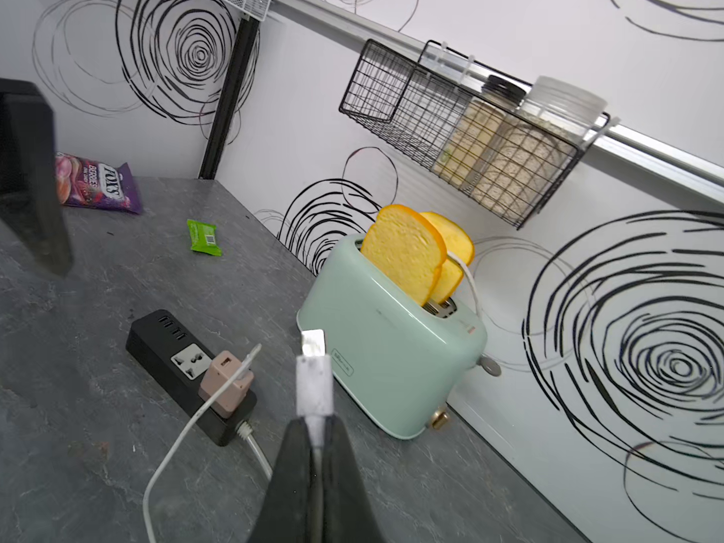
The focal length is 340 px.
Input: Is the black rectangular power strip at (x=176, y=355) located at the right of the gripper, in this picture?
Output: no
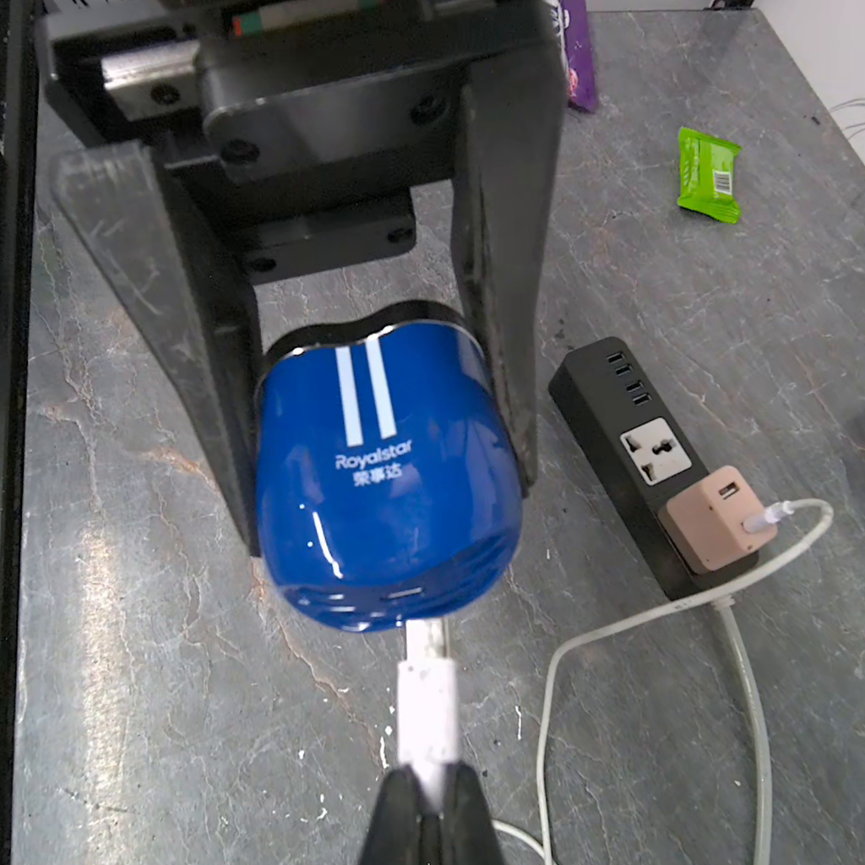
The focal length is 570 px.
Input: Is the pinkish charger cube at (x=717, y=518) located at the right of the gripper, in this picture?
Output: yes
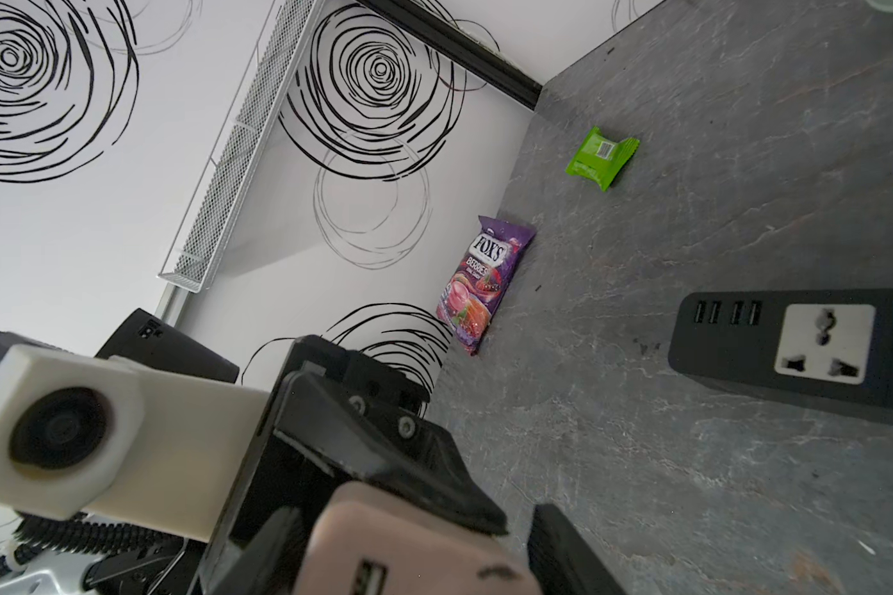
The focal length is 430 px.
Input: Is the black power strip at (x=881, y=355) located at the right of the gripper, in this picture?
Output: yes
